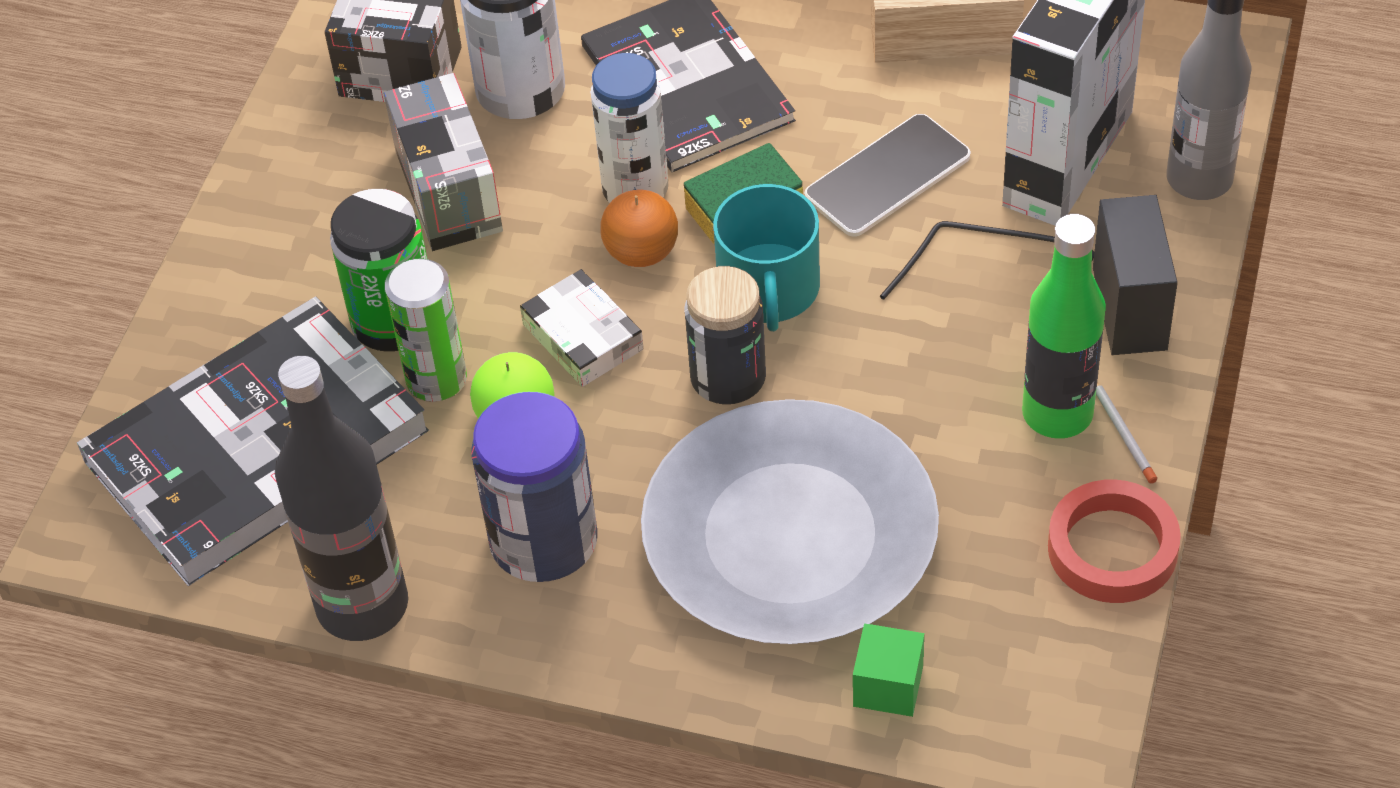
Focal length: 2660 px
(1) Pixel (x=288, y=7) and the bottle at (x=337, y=513): distance? No need to be exact. Spell it out.
Solution: two hundred two centimetres
(2) Let me know the depth of the box at (x=581, y=327). No need to be exact. Spell it out.
Solution: two hundred twenty-eight centimetres
(3) How much distance separates the camera from pixel (x=158, y=731)? No need to be exact. Spell it out.
Solution: three hundred thirteen centimetres
(4) Is pixel (x=442, y=362) less than 400 centimetres away from where the picture was taken? Reply YES or NO.
Solution: YES
